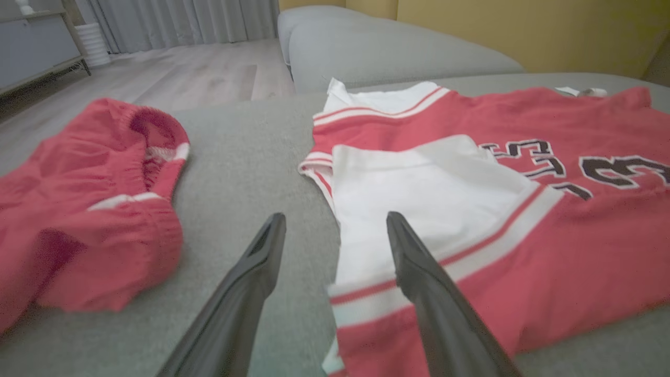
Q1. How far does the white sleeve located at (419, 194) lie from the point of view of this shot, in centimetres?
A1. About 16.5 centimetres from the camera.

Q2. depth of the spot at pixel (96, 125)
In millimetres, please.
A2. 202 millimetres.

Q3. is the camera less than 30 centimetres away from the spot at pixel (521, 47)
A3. no

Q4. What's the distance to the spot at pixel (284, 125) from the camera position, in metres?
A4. It's 0.268 metres away.

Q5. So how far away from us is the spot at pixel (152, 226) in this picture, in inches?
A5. About 4.9 inches.

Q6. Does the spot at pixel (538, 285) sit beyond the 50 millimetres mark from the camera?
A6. yes

